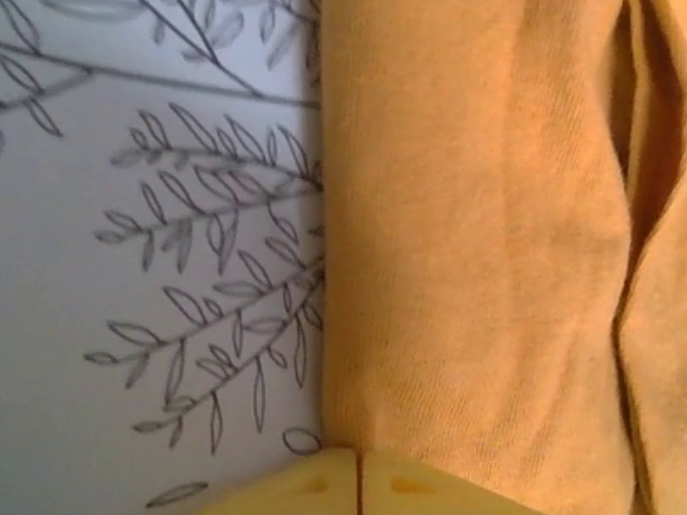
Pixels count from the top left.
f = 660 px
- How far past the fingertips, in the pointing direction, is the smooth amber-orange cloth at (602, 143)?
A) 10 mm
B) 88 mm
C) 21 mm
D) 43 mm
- D)
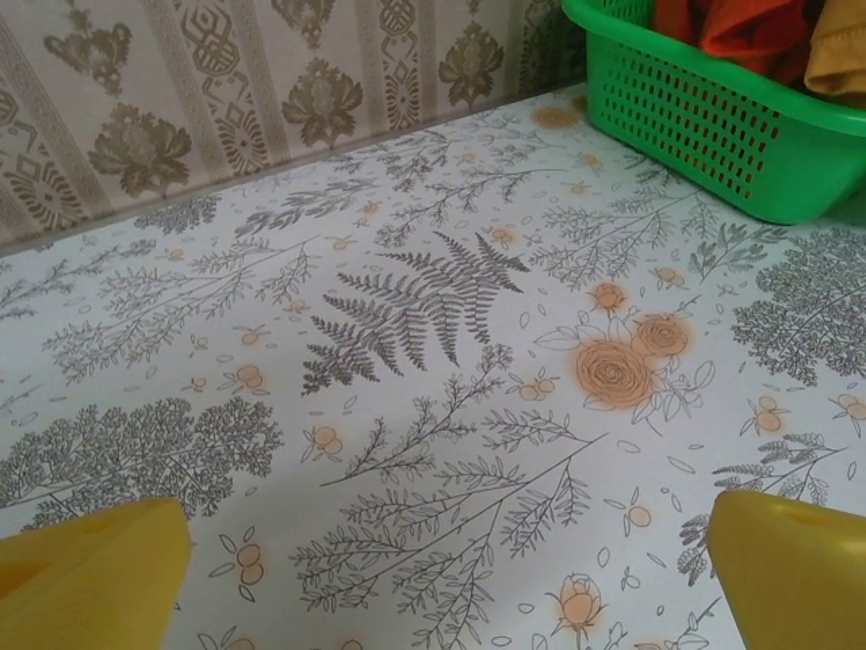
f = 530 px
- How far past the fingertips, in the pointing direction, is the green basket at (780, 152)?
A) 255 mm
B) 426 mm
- A)
